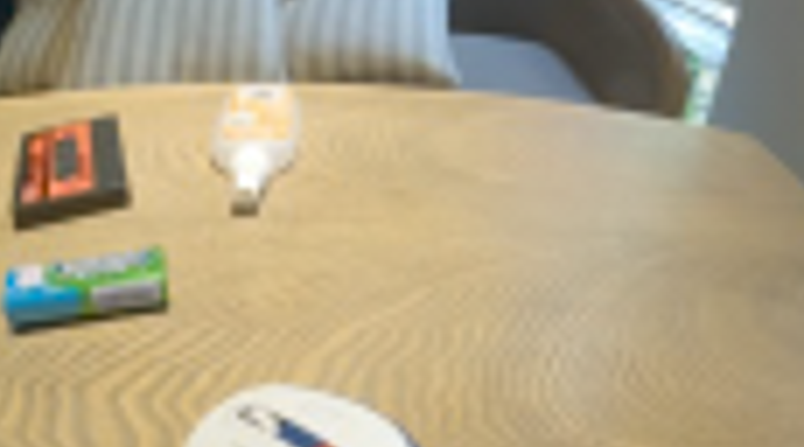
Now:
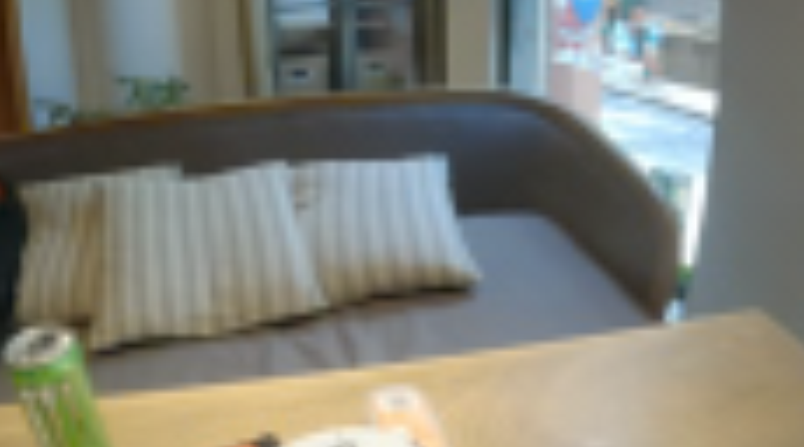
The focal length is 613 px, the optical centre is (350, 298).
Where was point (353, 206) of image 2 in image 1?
[338, 2]
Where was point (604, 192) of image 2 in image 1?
[612, 27]
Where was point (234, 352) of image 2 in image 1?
hidden
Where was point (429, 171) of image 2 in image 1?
out of view
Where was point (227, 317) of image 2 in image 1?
hidden
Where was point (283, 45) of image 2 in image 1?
out of view
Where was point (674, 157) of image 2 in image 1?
[703, 30]
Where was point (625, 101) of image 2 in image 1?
out of view
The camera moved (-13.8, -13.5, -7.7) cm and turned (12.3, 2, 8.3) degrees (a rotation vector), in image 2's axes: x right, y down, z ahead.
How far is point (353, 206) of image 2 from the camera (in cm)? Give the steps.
Same point in image 1: (338, 2)
Lens distortion: too large to triangulate
Depth ≈ 130.5 cm
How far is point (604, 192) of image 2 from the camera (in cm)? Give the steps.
Same point in image 1: (612, 27)
Lens distortion: too large to triangulate
Depth ≈ 125.3 cm
